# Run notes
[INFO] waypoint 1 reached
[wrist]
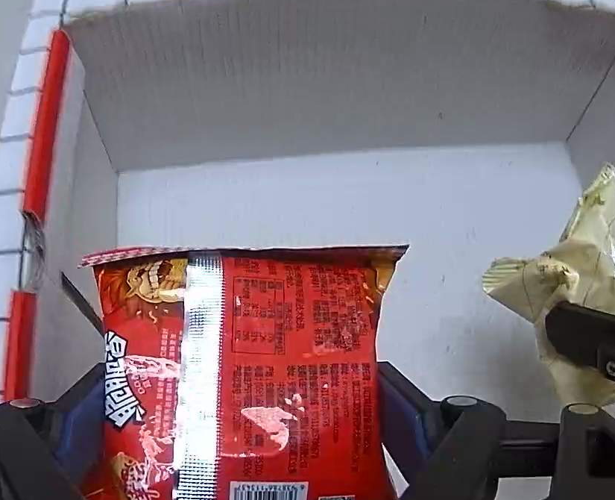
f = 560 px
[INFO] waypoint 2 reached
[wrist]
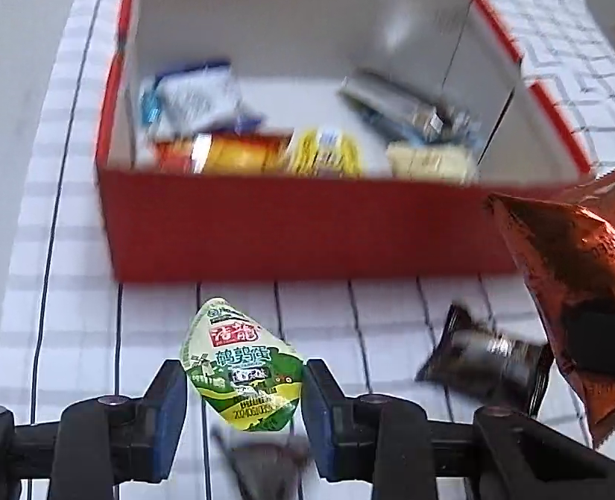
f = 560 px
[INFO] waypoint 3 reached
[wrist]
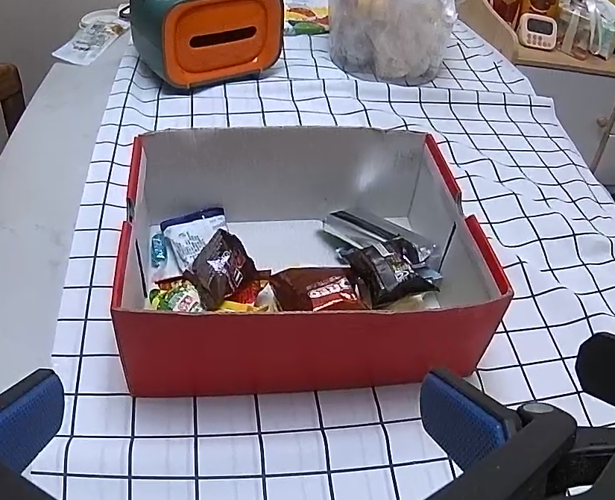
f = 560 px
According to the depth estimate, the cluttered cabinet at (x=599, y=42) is 0.97 m from the camera.
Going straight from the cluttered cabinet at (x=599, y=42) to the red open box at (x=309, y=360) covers 0.97 m.
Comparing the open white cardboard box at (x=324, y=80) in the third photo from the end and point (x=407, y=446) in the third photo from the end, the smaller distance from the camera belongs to point (x=407, y=446) in the third photo from the end.
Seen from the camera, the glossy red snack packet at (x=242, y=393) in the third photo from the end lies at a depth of 0.13 m.
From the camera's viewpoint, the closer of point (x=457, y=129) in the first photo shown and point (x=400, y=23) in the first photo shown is point (x=400, y=23) in the first photo shown.
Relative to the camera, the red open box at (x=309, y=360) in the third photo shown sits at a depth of 0.40 m.
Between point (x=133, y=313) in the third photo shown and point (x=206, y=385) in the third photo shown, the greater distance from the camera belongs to point (x=206, y=385) in the third photo shown.
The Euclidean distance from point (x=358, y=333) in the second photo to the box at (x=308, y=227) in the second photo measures 0.08 m.
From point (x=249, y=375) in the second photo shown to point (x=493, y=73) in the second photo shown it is 0.34 m.
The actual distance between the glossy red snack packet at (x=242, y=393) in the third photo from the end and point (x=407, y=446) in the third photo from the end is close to 0.04 m.
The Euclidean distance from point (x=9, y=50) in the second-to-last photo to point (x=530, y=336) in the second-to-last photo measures 0.50 m.
